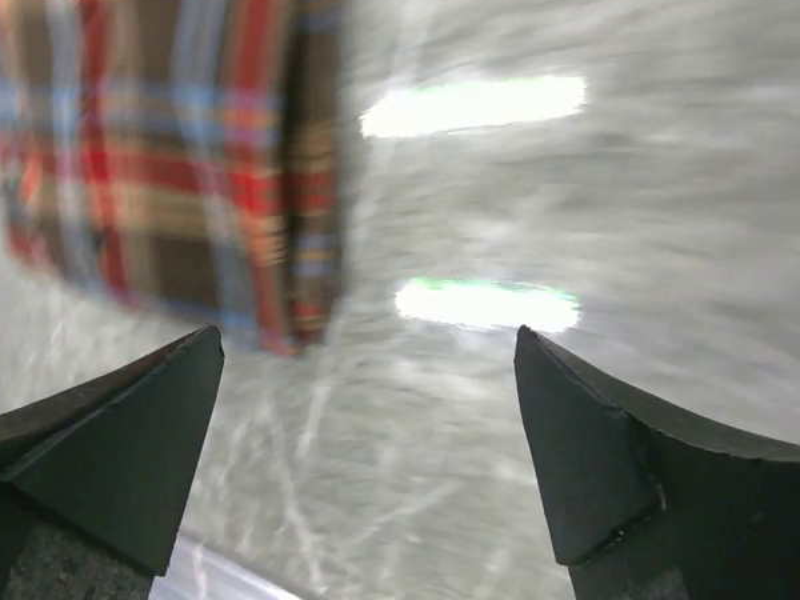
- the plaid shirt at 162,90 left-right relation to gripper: left
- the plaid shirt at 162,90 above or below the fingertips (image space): above
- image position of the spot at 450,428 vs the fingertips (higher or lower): lower
